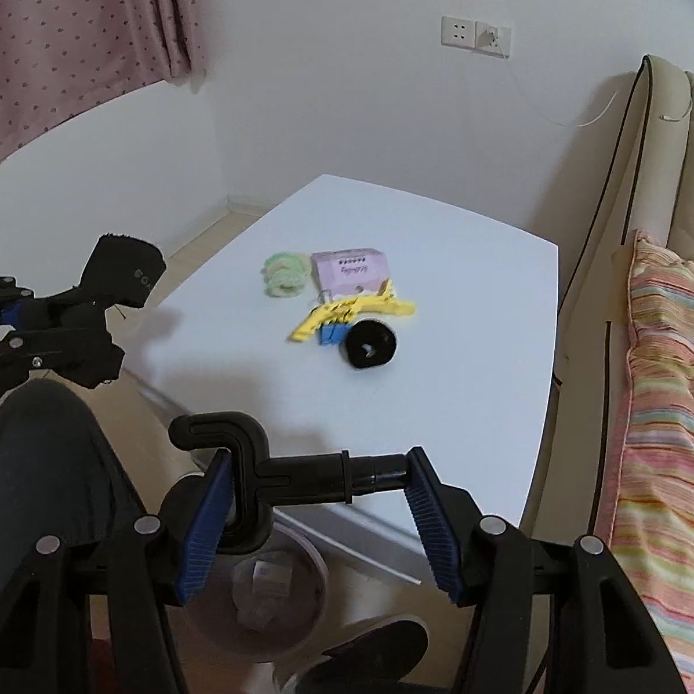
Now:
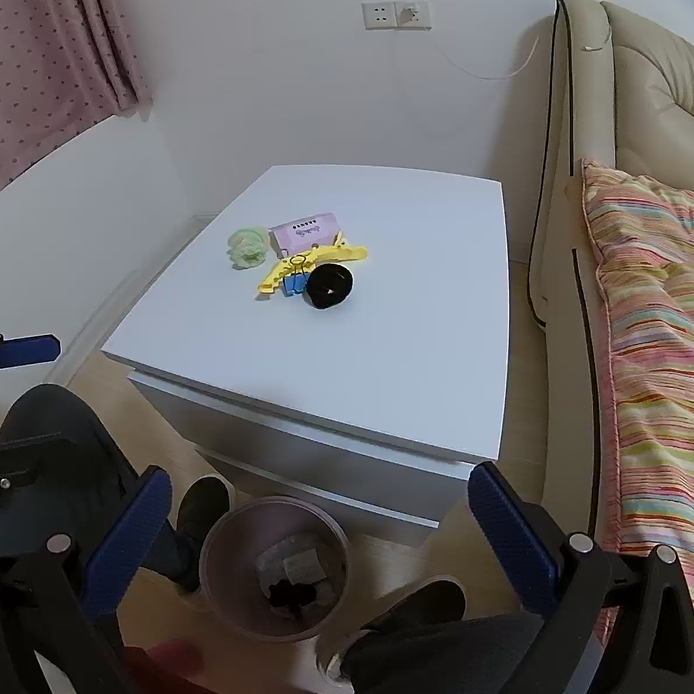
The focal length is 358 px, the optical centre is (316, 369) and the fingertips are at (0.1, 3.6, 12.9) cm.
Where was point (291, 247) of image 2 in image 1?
[334, 286]
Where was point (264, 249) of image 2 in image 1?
[304, 281]
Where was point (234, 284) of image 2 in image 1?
[265, 315]
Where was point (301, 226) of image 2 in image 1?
[348, 263]
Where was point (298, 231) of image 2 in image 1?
[344, 268]
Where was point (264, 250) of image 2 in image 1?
[304, 282]
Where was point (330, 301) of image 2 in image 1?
[369, 363]
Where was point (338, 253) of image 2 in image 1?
[384, 306]
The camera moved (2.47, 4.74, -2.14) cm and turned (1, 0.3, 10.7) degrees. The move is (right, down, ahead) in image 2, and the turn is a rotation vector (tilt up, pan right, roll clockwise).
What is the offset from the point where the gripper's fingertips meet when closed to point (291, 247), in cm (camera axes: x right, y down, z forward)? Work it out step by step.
Match in image 1: (334, 286)
Lens distortion: too large to triangulate
Depth ≈ 32.5 cm
Right of the camera ≈ -2.4 cm
Down from the camera ≈ -11.5 cm
From the fingertips = (right, down, depth) − fingertips = (-2.4, -11.5, 32.5) − (0.1, 3.6, 12.9) = (-2.5, -15.1, 19.6) cm
Would closing now pinch that exact spot? no
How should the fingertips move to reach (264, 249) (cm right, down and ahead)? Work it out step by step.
Match in image 1: (304, 281)
Lens distortion: too large to triangulate
Depth ≈ 32.1 cm
Right of the camera ≈ -4.9 cm
Down from the camera ≈ -11.2 cm
From the fingertips = (right, down, depth) − fingertips = (-4.9, -11.2, 32.1) − (0.1, 3.6, 12.9) = (-5.0, -14.8, 19.2) cm
Would closing now pinch that exact spot? no
